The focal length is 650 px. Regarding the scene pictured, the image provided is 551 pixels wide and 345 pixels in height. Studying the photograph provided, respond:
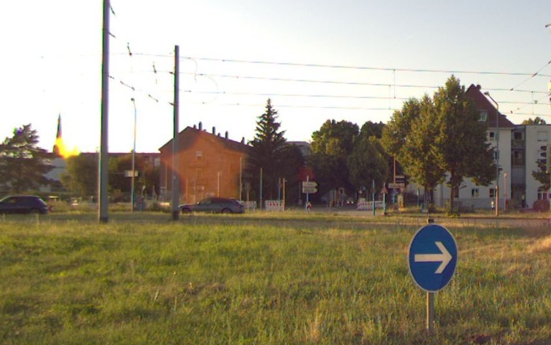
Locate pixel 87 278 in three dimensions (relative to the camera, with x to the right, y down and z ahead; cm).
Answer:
(-227, 127, 865)

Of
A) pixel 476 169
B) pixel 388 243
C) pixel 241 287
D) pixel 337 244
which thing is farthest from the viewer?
pixel 476 169

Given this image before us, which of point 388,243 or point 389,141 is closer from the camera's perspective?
point 388,243

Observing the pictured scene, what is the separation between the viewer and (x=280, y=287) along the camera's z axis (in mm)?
7647

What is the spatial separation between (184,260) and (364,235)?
229 inches

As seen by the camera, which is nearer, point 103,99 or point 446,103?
point 103,99

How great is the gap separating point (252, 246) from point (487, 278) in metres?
4.60

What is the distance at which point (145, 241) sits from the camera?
43.1 ft

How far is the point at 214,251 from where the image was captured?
11.1 meters

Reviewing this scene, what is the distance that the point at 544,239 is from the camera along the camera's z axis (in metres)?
14.9

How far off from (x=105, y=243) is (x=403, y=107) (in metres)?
59.6

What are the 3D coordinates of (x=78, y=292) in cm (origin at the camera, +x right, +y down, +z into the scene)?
(-209, 126, 764)

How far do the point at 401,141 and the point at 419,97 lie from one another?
1365 centimetres

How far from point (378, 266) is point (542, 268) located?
281 cm

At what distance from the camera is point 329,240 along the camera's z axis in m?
13.3

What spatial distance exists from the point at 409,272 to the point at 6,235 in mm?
9950

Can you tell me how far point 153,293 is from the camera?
7.44 m

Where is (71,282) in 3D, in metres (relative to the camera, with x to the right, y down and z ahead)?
(-2.37, 1.27, 8.37)

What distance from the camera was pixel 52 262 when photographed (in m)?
10.6

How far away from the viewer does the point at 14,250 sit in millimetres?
11886

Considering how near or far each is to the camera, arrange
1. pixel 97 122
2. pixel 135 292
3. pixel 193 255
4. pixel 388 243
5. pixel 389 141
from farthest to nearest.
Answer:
1. pixel 389 141
2. pixel 97 122
3. pixel 388 243
4. pixel 193 255
5. pixel 135 292

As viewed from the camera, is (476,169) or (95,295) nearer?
(95,295)

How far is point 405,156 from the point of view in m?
68.5
